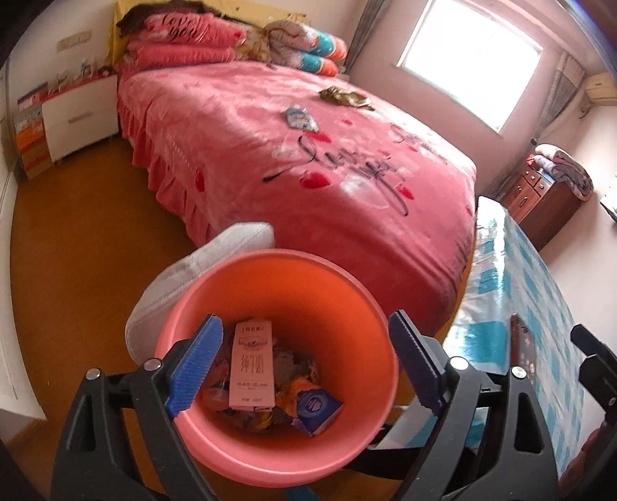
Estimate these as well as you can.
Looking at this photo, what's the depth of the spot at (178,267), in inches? The depth is 8.8 in.
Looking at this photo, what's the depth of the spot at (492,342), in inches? The depth is 6.2 in.
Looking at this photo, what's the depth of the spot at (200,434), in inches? The depth is 4.4 in.
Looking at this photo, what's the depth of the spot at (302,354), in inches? The depth is 13.5 in.
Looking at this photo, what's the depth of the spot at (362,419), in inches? The depth is 7.1 in.
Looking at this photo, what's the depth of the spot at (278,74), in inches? The depth is 42.5 in.
